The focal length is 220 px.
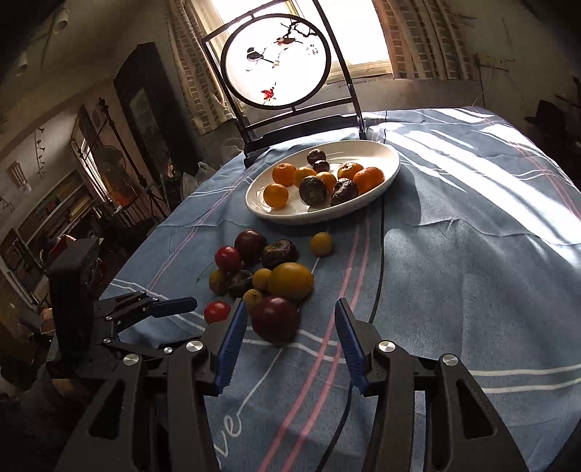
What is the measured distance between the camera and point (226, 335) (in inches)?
3.40

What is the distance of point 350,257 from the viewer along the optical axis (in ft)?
0.749

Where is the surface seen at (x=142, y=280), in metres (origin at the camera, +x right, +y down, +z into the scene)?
(-0.280, 0.062, 0.350)

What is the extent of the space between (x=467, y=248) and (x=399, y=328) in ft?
0.350

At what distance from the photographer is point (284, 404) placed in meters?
0.127

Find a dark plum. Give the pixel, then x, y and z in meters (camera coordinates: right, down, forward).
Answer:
(276, 319), at (-0.012, 0.055, 0.165)

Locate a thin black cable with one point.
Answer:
(381,253)

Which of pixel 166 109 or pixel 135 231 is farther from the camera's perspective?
pixel 135 231

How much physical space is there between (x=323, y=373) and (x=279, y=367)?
36 mm

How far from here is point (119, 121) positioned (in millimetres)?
1405

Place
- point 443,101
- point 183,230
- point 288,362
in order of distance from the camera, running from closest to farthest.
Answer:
point 288,362, point 183,230, point 443,101

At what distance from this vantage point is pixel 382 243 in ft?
0.710

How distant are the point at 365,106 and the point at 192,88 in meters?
1.033

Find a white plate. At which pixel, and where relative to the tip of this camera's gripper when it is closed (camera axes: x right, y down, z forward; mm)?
(290, 218), offset (-3, -71, 133)

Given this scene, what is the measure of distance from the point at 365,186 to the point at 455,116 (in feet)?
1.776

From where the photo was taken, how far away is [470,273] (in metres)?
0.152

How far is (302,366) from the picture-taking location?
0.154m

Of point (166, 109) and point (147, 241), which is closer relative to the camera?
point (147, 241)

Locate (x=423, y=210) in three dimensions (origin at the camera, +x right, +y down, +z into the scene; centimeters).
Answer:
(15.5, -4.4, 23.0)

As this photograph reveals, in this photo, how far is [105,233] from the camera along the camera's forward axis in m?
2.899
